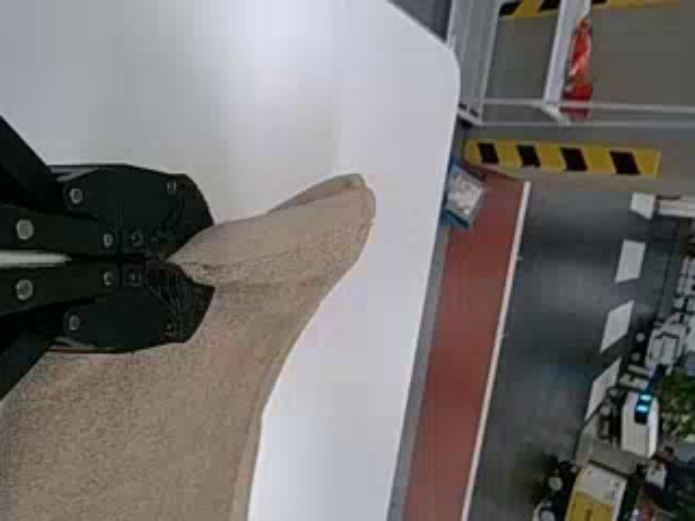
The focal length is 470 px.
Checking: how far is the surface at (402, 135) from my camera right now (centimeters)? 42.3 cm.
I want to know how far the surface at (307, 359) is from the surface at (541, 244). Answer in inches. 130.6 in.
